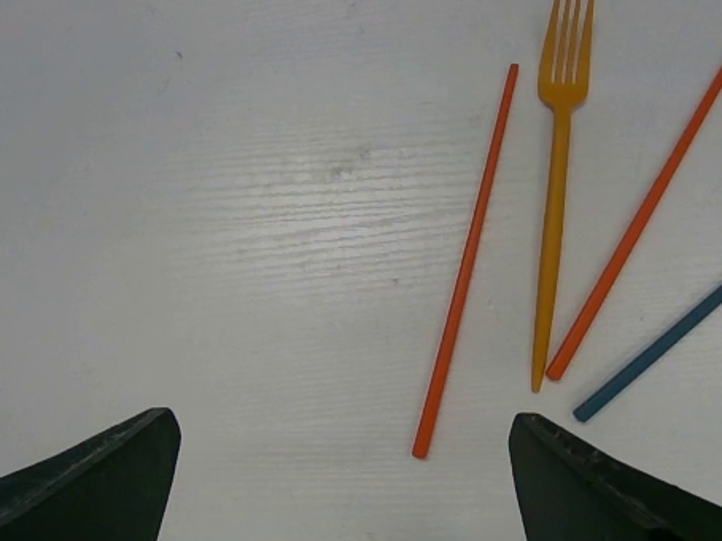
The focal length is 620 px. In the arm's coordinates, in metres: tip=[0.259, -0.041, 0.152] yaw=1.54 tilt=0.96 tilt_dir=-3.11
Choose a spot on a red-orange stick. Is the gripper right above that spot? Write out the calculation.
Red-orange stick: pixel (438, 384)
Spot straight below the gripper: (383, 414)
Error right in the picture ≈ 0.026 m
Error up in the picture ≈ 0.014 m
Picture right, in the arm's axes = (cos(yaw), sin(yaw)) = (cos(1.54), sin(1.54)) = (0.031, 1.000)
Picture up, in the arm's axes = (-sin(yaw), cos(yaw)) = (-1.000, 0.031)
Move = error right × picture right + error up × picture up = 0.026 × (0.031, 1.000) + 0.014 × (-1.000, 0.031) = (-0.013, 0.026) m
Target = tip + move = (0.259, -0.041) + (-0.013, 0.026) = (0.246, -0.015) m
Length of the move = √((-0.013)² + 0.026²) = 0.029 m
Lined up (within 0.02 m)? 0.029 ≥ 0.02, so no
